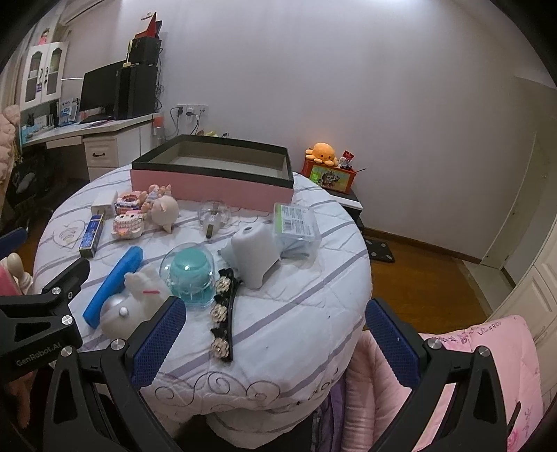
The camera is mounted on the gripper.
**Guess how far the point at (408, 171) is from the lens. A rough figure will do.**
141 cm

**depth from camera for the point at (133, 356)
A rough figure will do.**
6 cm

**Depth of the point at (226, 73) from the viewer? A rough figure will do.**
108 cm

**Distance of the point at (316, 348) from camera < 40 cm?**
yes

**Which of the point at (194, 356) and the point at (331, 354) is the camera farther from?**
the point at (331, 354)

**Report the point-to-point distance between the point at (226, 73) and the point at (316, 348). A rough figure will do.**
154 cm

